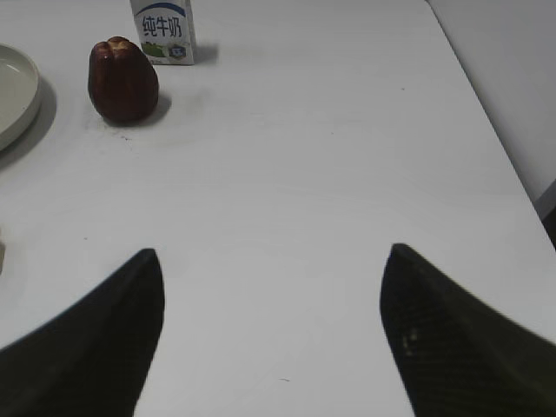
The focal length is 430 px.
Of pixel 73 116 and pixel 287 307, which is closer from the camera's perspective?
pixel 287 307

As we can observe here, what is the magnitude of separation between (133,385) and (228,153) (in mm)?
338

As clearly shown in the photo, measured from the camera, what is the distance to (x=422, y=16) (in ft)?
1.911

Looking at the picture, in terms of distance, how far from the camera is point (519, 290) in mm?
334

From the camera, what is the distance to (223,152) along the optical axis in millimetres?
426

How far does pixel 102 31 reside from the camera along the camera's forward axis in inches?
22.37

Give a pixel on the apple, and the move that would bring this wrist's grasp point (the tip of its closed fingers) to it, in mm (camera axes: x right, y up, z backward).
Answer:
(122, 80), offset (-157, 138, -310)

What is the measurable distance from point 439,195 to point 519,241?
7.4 centimetres

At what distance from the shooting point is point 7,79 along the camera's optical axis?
1.565ft

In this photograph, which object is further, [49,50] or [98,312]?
[49,50]

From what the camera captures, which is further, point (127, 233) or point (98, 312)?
point (127, 233)

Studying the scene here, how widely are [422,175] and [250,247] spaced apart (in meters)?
0.178

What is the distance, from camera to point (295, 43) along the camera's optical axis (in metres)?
0.552

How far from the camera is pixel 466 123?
448 millimetres

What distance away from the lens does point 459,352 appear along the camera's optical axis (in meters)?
0.078

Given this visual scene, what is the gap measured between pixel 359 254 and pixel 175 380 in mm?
167

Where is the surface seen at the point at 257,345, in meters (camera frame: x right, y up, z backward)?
(-0.016, -0.109, -0.305)

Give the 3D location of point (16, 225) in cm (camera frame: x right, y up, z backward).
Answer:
(-23.0, -2.9, -37.5)
